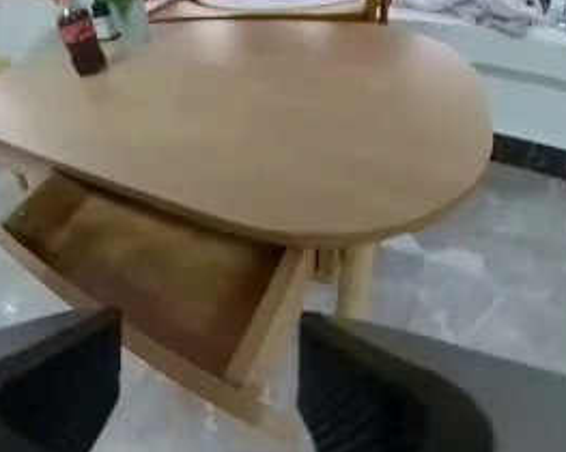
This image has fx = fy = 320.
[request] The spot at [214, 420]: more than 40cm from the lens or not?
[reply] Yes.
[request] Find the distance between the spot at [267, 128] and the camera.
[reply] 31.7cm.
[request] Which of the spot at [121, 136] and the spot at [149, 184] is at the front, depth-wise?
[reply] The spot at [149, 184].
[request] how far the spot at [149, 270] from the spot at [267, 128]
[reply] 20.1cm.
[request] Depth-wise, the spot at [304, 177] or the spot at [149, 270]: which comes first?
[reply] The spot at [304, 177].
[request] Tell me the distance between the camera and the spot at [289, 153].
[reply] 28.9cm.
